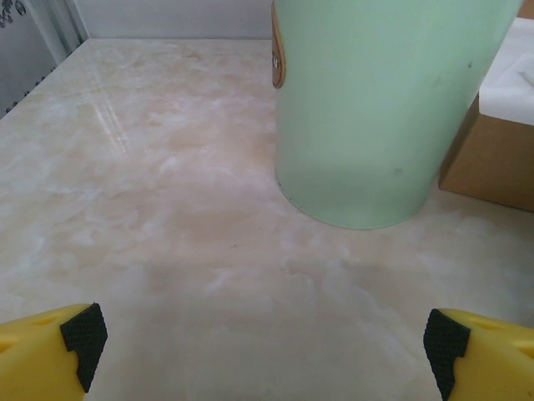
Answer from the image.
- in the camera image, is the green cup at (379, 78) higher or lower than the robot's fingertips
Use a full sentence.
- In the camera image, the green cup at (379, 78) appears higher than the robot's fingertips.
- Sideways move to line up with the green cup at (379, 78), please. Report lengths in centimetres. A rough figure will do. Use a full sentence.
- Centering the tool tip on the green cup at (379, 78) calls for a sideways translation of 4 cm right.
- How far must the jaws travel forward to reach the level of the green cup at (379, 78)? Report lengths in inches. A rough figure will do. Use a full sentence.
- The approach depth from the fingertips to the green cup at (379, 78) is about 3 in.
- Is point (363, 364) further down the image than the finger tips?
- Yes.
